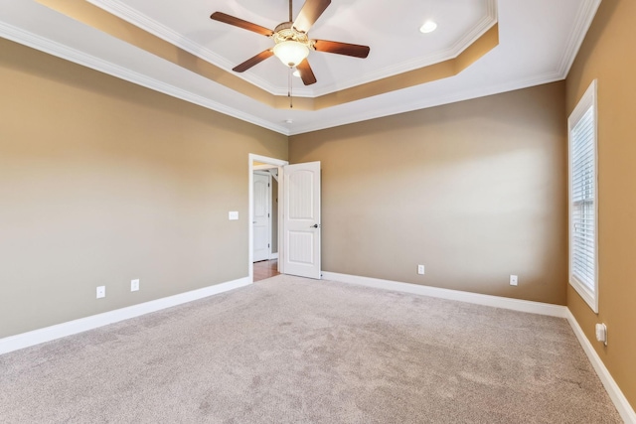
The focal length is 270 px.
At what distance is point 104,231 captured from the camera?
9.62 feet

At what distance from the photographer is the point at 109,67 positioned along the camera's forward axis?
2922mm

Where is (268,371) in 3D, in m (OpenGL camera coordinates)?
(-0.37, -1.21, -2.07)

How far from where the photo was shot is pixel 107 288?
9.68 ft

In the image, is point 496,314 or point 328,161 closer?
point 496,314

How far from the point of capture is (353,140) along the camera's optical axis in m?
4.64

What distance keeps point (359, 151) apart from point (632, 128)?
10.7ft

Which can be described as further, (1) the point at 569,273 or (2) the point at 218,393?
(1) the point at 569,273

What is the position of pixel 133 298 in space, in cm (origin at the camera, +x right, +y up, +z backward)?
(-213, -100, -317)

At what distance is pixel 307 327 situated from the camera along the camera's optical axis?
2883 mm

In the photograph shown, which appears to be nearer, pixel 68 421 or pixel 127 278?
pixel 68 421

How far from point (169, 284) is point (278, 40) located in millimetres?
3099

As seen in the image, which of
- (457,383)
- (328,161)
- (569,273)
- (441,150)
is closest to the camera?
(457,383)

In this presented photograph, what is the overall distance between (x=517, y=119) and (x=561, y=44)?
92cm

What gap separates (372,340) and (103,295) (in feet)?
9.32

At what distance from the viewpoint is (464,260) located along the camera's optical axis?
12.1 feet

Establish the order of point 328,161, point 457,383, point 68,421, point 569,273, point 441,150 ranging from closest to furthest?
point 68,421 < point 457,383 < point 569,273 < point 441,150 < point 328,161

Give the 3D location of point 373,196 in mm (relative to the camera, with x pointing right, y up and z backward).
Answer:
(894, 258, -4434)

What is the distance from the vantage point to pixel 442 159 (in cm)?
384

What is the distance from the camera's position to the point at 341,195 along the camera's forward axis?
4.77 meters

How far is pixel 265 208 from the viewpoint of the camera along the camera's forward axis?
703 centimetres

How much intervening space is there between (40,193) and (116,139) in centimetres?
87

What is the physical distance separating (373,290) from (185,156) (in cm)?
333
